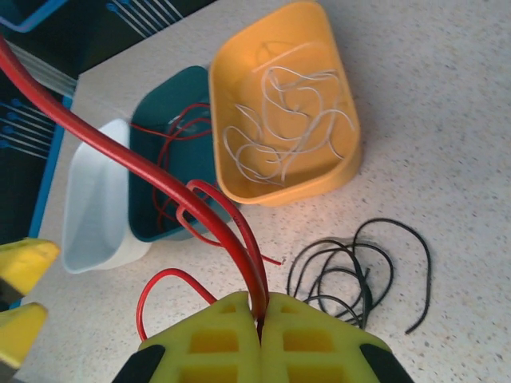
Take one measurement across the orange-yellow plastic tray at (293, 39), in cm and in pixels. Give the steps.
True span ≈ 16.5 cm
Edges: (212, 125), (348, 86)
Apparent span = √((348 - 212)² + (125 - 86)²) = 141 px
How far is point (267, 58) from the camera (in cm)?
44.5
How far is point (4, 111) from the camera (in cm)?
72.6
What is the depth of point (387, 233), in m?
0.312
